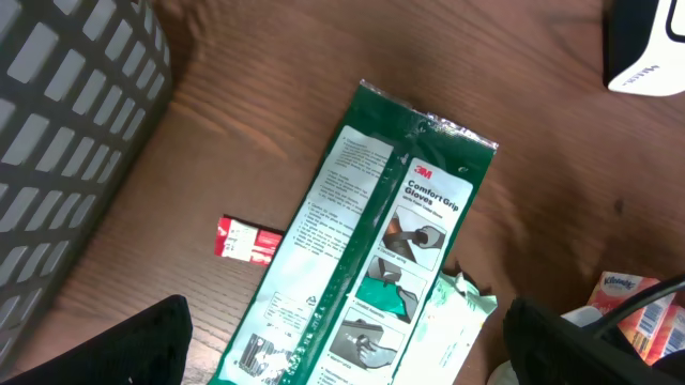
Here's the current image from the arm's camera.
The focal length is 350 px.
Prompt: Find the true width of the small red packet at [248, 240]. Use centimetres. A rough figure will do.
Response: 3 centimetres

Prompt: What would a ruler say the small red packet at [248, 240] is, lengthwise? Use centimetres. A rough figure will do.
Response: 5 centimetres

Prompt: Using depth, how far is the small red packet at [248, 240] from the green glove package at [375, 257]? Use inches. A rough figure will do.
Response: 4 inches

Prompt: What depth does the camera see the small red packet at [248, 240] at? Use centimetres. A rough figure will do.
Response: 30 centimetres

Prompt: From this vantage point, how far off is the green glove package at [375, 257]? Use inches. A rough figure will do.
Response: 12 inches

